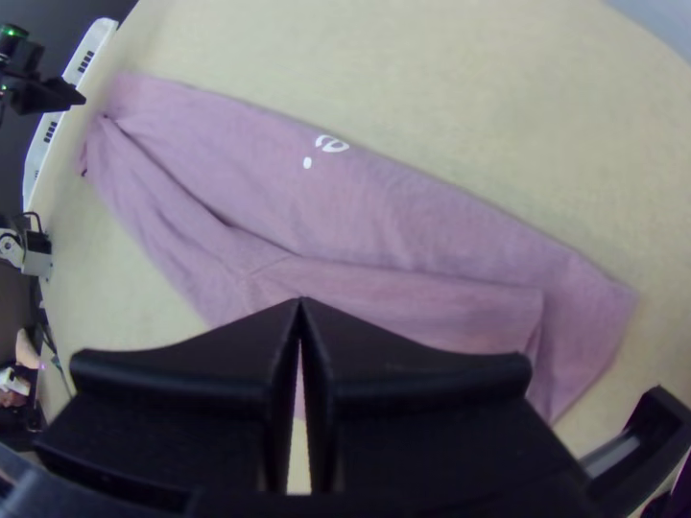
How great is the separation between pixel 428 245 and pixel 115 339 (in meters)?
0.345

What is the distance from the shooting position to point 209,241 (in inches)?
9.93

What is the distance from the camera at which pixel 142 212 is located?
298 millimetres

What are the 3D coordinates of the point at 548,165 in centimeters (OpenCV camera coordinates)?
(12.0, -4.9, 16.0)

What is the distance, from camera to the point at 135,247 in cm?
29.8

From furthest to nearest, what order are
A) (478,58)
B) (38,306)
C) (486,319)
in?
(38,306), (478,58), (486,319)

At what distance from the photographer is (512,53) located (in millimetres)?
168

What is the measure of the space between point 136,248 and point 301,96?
0.757ft

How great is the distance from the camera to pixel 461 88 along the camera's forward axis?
0.183m

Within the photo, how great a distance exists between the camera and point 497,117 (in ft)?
0.568

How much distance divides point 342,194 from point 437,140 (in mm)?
70

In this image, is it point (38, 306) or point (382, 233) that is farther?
point (38, 306)

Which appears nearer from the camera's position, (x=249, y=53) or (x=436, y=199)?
(x=436, y=199)

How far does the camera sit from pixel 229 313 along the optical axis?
0.780ft

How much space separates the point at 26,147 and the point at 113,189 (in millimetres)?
990

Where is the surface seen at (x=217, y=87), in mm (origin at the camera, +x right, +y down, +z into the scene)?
(-122, -166, 272)

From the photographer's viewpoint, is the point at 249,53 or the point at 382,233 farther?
the point at 249,53

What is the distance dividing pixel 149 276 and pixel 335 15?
301 millimetres

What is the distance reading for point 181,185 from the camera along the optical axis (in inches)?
10.92

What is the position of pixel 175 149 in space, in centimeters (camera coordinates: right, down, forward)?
(-17.0, -10.8, 28.6)

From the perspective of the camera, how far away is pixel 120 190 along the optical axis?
1.067 ft

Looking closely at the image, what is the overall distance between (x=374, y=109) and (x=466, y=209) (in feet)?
0.302

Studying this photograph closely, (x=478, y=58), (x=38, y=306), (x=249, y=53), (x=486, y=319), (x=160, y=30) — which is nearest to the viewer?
(x=486, y=319)
